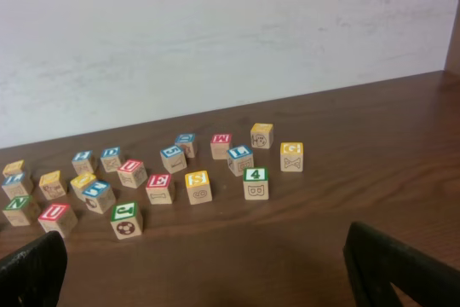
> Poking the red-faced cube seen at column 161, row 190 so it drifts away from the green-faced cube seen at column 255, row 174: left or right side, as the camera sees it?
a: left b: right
b
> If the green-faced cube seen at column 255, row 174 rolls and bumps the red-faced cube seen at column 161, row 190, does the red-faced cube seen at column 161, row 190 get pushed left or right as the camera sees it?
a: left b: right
a
